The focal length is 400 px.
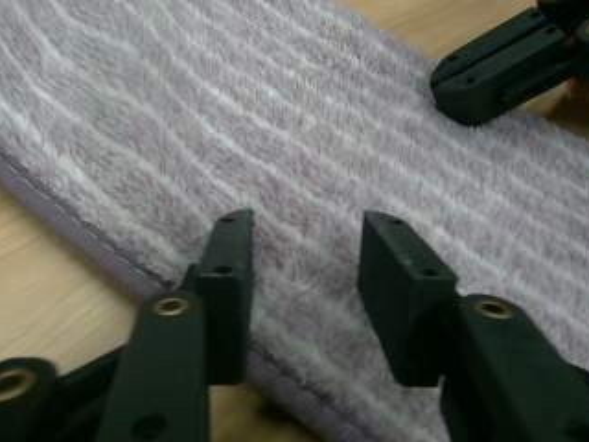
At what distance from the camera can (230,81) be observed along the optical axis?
0.160 meters

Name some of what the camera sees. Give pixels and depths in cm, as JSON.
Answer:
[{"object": "towel", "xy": [293, 129], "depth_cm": 15.6}]

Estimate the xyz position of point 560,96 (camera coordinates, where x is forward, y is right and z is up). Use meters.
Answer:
(0.218, 0.139, 0.065)

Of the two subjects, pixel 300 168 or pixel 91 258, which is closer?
pixel 91 258

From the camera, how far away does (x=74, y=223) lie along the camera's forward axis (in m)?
0.099

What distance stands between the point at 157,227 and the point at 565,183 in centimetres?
16.8

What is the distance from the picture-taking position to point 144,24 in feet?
0.530

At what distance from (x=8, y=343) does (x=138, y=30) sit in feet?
0.411

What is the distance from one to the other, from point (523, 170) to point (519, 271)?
0.050 m

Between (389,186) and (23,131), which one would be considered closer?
(23,131)

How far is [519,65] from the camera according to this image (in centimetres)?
16.0

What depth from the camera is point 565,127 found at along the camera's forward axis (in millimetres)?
205

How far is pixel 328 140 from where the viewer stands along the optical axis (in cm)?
15.6

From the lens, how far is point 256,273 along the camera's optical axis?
11.6 centimetres

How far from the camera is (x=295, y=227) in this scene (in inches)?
4.90

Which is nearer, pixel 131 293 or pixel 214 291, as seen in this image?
pixel 214 291

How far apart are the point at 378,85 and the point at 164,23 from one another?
0.317 feet

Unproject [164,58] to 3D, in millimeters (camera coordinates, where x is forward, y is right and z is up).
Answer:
(157, -52, 65)
